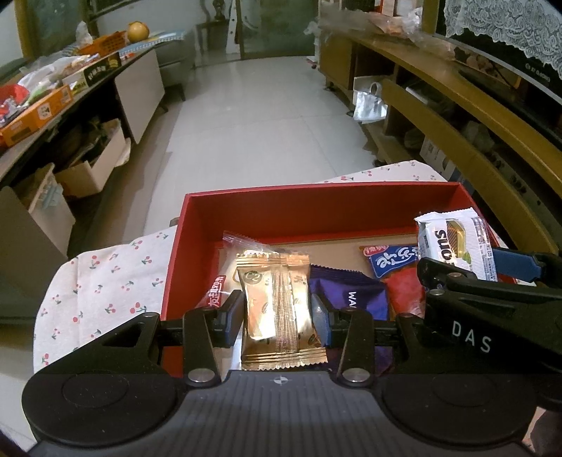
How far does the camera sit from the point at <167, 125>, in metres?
1.112 m

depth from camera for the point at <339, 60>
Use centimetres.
98.3 cm

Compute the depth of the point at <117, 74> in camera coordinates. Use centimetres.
60.8 cm

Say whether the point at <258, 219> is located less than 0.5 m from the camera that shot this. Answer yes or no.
yes

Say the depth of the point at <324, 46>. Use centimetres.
109.6 cm

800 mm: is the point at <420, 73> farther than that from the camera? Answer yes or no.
no

